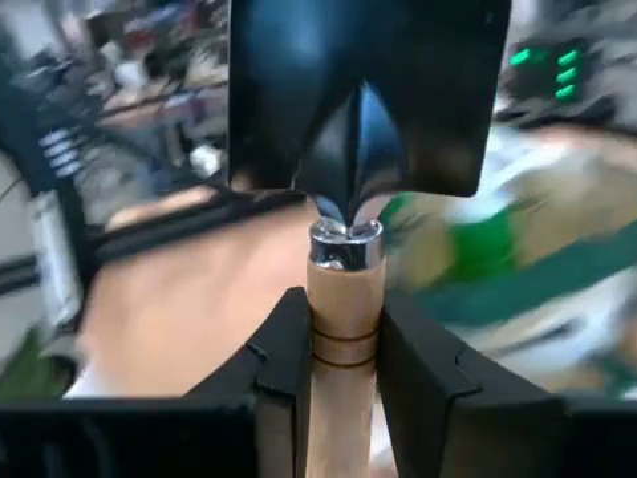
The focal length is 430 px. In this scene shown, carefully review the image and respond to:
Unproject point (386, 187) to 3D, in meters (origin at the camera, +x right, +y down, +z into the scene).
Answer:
(0.013, -0.010, 0.084)

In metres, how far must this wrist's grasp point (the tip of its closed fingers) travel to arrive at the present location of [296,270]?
0.344

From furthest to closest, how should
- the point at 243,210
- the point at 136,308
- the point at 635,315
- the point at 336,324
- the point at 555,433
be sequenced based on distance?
1. the point at 243,210
2. the point at 136,308
3. the point at 635,315
4. the point at 336,324
5. the point at 555,433

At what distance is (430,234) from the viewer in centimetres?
19.9

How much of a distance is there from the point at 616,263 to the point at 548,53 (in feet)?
12.060

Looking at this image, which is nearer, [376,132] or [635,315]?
[376,132]

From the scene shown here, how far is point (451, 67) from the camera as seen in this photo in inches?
3.06

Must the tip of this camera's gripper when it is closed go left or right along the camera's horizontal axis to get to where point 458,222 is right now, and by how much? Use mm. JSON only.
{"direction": "right", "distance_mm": 57}

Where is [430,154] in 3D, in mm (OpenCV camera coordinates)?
(21, -16, 82)

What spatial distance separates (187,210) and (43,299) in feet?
0.683

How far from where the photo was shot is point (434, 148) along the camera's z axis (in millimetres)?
82

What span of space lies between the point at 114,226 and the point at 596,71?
371.9cm

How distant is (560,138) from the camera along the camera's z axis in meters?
0.626

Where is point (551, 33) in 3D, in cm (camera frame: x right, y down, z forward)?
(171.6, -151.3, 319.5)

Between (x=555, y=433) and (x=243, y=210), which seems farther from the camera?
(x=243, y=210)

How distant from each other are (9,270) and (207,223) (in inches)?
10.27

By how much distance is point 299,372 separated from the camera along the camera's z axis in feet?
0.224

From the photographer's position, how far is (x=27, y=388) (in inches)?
9.75

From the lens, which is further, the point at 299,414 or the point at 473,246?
the point at 473,246

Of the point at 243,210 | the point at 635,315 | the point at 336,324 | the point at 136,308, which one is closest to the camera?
the point at 336,324

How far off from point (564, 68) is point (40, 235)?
3665 millimetres

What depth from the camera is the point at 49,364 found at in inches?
10.36

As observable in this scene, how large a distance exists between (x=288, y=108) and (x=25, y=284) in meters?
0.575

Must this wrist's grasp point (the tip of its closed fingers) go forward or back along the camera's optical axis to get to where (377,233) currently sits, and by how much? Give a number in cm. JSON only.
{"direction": "back", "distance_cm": 2.1}

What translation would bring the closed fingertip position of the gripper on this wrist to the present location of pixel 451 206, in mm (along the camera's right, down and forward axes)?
(54, -33, 90)

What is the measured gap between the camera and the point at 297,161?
0.274ft

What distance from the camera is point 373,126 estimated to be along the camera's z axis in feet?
0.262
